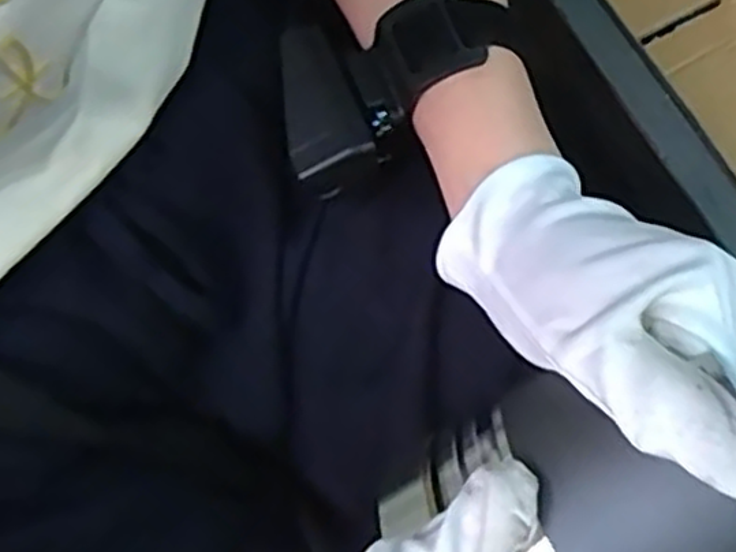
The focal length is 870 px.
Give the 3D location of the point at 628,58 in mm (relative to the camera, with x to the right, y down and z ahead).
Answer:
(111, -92, 351)

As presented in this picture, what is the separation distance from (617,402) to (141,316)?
0.207 meters

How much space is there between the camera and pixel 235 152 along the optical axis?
37.0 cm

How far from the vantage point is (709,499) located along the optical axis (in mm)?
227

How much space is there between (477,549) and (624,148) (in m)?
0.177

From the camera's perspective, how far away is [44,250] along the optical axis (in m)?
0.346

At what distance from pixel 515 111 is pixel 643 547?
15.3 cm

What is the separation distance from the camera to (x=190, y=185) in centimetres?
36.6

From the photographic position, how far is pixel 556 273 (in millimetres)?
261

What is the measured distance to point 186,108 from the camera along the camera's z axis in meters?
0.365

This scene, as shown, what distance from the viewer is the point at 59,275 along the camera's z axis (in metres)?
0.351

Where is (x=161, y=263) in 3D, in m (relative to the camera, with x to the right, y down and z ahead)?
(-0.074, -0.007, 0.358)

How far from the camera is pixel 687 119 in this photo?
13.24 inches

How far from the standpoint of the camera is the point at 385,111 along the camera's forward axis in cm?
32.9

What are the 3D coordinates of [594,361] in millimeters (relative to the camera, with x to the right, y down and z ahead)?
(62, 23, 238)

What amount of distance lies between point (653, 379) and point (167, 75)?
8.55 inches

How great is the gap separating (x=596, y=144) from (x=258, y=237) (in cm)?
14.2
